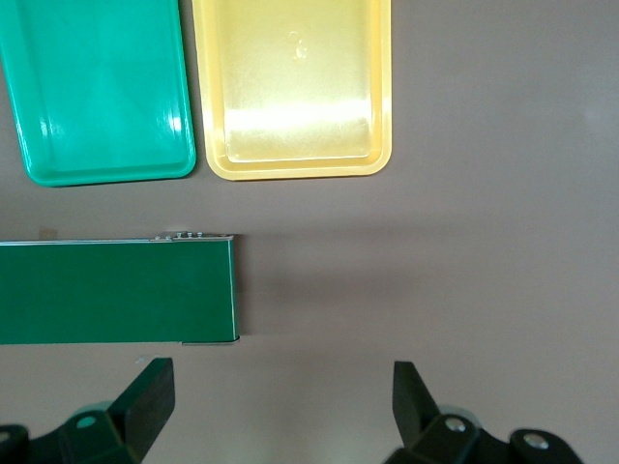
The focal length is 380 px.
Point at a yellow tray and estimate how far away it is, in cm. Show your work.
Position in the image: (292, 91)
Edges: (200, 90), (391, 90)
Size in the image = 391 − 200 = 191 px
Physical size ≈ 26.7 cm
Distance = focal length × physical size / size in the image = 380 × 26.7 / 191 = 53.1 cm
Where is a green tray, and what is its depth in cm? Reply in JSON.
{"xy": [97, 91], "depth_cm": 54.3}
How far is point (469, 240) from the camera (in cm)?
58.2
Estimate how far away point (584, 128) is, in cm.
55.0
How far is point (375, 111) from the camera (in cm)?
54.2
